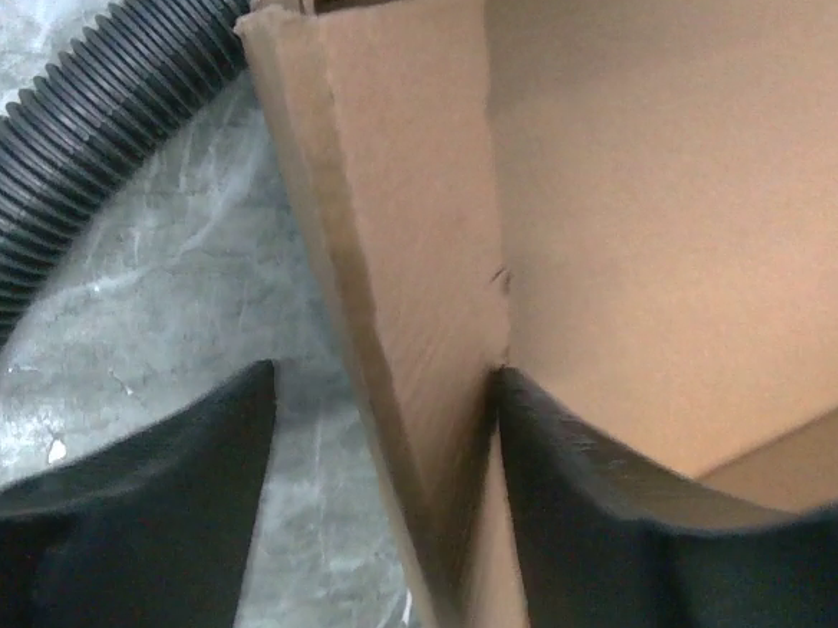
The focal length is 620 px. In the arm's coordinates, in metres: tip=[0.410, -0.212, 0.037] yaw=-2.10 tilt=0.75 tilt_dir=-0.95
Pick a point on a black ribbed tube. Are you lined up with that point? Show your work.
Black ribbed tube: at (152, 62)
Going straight down, the gripper lands at: (386, 376)
Error right in the picture ≈ -0.047 m
Error up in the picture ≈ 0.069 m
Picture right, in the arm's axes = (cos(yaw), sin(yaw)) = (cos(-2.10), sin(-2.10)) = (-0.505, -0.863)
Picture up, in the arm's axes = (-sin(yaw), cos(yaw)) = (0.863, -0.505)
Move = error right × picture right + error up × picture up = -0.047 × (-0.505, -0.863) + 0.069 × (0.863, -0.505) = (0.083, 0.006) m
Target = tip + move = (0.410, -0.212) + (0.083, 0.006) = (0.493, -0.206) m
Length of the move = √(0.083² + 0.006²) = 0.083 m
Lined up (within 0.02 m)? 0.083 ≥ 0.02, so no
